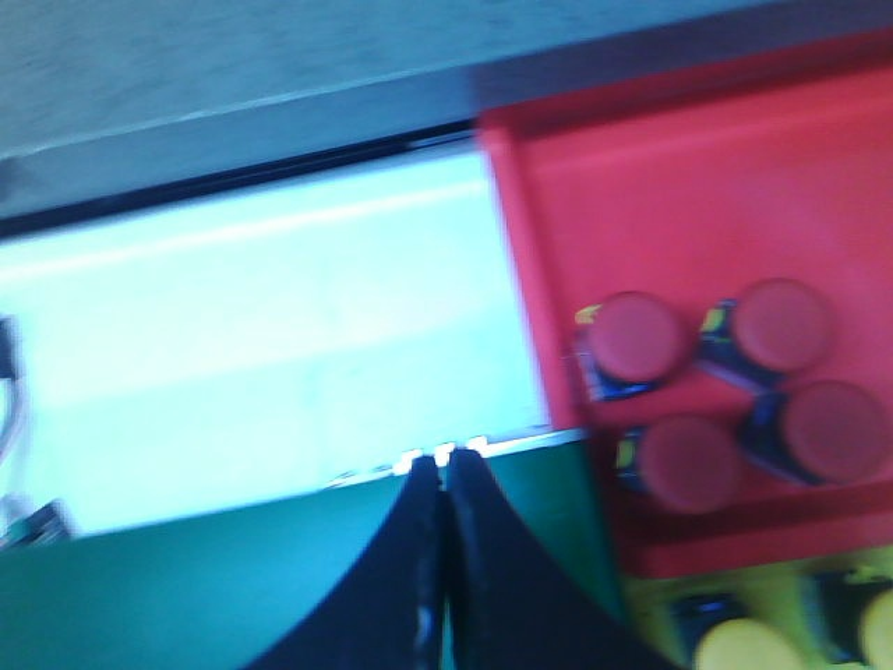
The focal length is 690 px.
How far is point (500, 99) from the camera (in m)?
0.324
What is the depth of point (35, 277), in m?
0.399
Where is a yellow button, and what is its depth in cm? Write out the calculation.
Pixel: (740, 642)
Opposite edges: (699, 644), (790, 644)
Size in pixels = 790 - 699 = 91 px
Physical size ≈ 3.2 cm
Depth = focal length * physical size / size in pixels = 690 * 3.2 / 91 = 24.3 cm
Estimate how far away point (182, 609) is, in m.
0.281
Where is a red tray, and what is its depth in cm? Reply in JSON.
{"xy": [702, 191], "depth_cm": 36.2}
